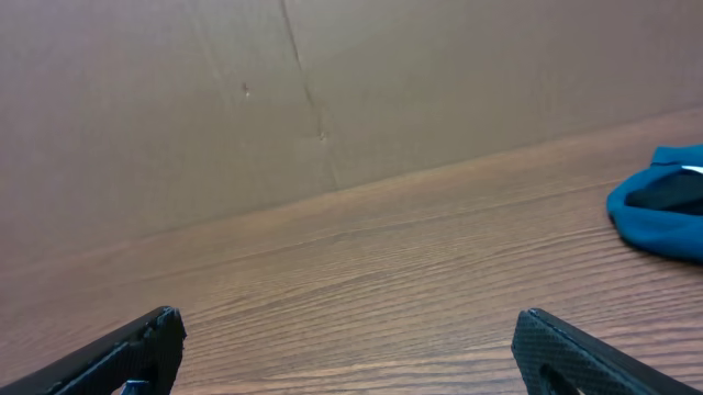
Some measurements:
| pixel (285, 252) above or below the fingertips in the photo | above |
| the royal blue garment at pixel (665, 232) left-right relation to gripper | right |
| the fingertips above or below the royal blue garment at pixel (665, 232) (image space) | below |
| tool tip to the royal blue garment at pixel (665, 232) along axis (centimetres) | 19.6 |
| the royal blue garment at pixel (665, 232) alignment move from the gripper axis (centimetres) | right: 27.4, then down: 8.4 |
